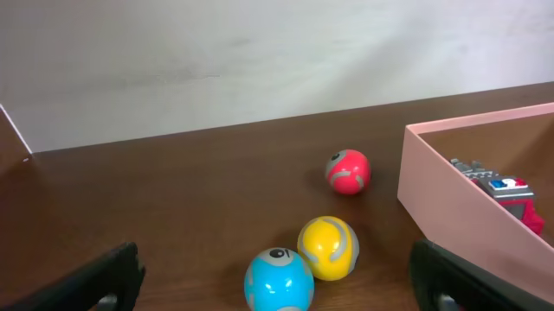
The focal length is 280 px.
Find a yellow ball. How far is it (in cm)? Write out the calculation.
Location: (327, 238)
Endpoints: (311, 220), (347, 274)
Span in the image = √((347 - 311)² + (274 - 220)²) = 65 px
Real span ≈ 5.7 cm
Depth = focal length · real span / span in the image = 280 · 5.7 / 65 = 24.6 cm
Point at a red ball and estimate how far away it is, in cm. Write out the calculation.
Location: (349, 171)
Endpoints: (326, 171), (370, 171)
Span in the image = 370 - 326 = 44 px
Real span ≈ 5.4 cm
Depth = focal length · real span / span in the image = 280 · 5.4 / 44 = 34.4 cm
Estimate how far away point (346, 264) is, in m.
0.251
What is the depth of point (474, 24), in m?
0.550
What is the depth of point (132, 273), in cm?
9.0
